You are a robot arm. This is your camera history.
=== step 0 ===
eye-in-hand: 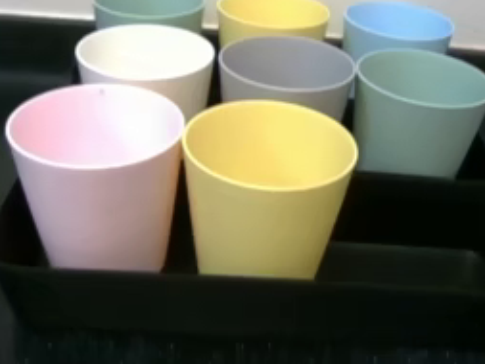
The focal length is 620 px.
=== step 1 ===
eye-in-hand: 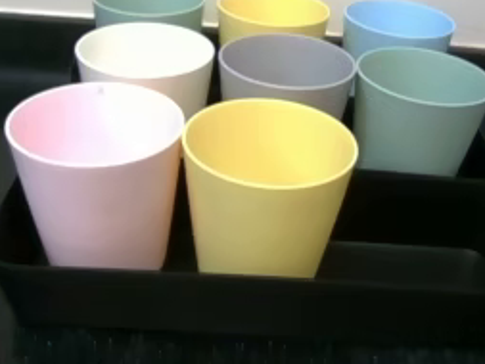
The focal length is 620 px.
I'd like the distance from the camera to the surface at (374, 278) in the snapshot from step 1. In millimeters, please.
approx. 326 millimetres

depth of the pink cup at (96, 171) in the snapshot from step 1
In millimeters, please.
approx. 244 millimetres

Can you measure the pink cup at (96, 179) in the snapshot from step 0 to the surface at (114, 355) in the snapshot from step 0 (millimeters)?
approx. 83 millimetres

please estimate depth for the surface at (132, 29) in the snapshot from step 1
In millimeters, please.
approx. 368 millimetres

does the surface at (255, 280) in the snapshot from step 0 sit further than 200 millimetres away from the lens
yes

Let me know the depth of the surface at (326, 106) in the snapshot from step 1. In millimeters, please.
approx. 327 millimetres

